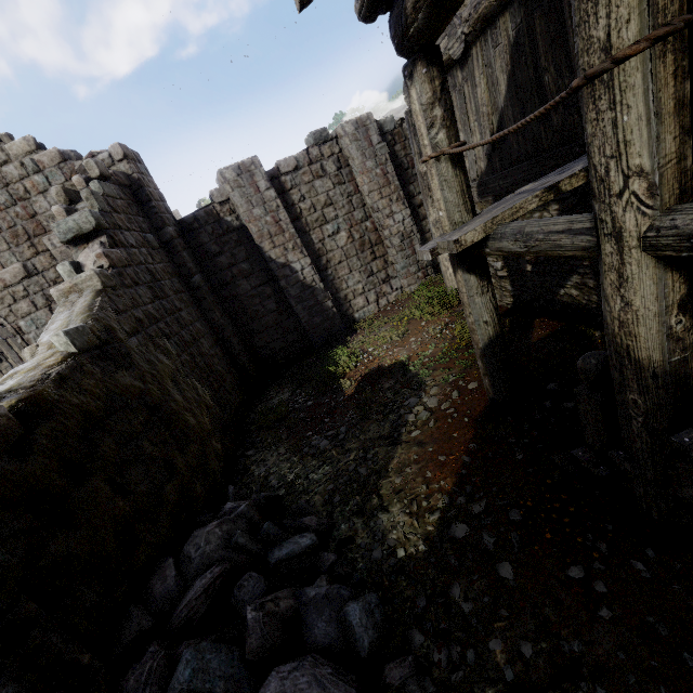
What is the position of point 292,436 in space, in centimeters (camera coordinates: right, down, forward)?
(-112, 189, 723)

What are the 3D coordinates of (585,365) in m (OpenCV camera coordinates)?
(2.04, 0.16, 2.96)

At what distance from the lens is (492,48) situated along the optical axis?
5348 millimetres

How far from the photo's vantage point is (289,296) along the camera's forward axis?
11.7 meters

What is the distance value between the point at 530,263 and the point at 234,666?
7204 millimetres

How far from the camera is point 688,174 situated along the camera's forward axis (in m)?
1.86

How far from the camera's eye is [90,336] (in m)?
5.08

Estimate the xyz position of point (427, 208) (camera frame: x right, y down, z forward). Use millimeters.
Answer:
(2135, -3654, 9172)

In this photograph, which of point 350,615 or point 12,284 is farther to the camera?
point 12,284

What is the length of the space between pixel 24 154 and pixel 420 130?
34.6 feet

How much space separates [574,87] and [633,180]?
0.60 metres

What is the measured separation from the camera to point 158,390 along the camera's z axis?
19.9ft

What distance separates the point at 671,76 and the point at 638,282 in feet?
3.36

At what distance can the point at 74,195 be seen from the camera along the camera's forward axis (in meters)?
7.33

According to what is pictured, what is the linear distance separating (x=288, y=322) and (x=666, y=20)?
11.3 metres

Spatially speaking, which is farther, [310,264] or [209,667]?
[310,264]

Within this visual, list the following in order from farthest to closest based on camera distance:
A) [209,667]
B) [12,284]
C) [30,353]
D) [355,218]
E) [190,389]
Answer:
[355,218], [12,284], [190,389], [30,353], [209,667]

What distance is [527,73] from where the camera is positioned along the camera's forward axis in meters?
4.93

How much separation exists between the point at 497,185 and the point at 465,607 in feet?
21.3

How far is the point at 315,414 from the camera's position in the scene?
306 inches

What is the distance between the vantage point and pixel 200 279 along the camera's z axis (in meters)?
10.1

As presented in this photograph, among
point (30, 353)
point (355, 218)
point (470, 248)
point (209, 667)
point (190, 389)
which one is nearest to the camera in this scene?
point (209, 667)

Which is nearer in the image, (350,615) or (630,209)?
(630,209)
